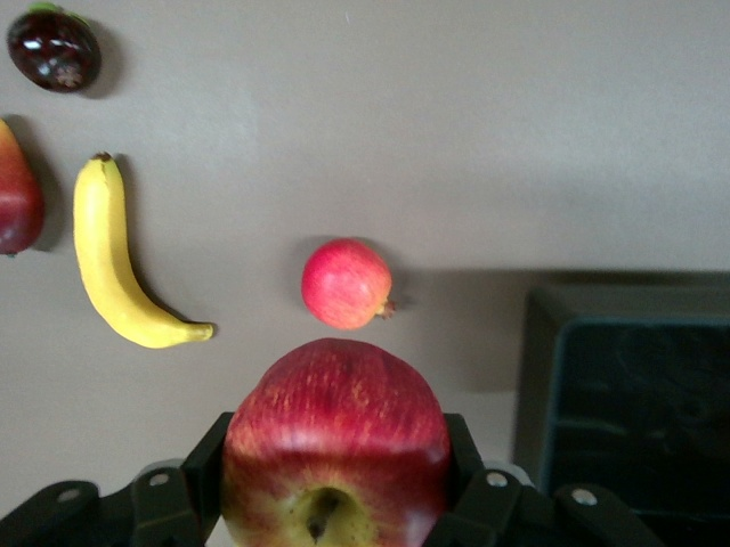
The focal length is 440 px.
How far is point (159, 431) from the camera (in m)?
0.48
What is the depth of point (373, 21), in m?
0.37
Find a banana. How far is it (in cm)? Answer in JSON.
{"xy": [118, 296], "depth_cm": 40.3}
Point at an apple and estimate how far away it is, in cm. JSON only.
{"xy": [338, 445], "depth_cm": 11.4}
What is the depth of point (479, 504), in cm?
10.0
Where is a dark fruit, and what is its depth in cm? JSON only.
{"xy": [54, 50], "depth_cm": 33.7}
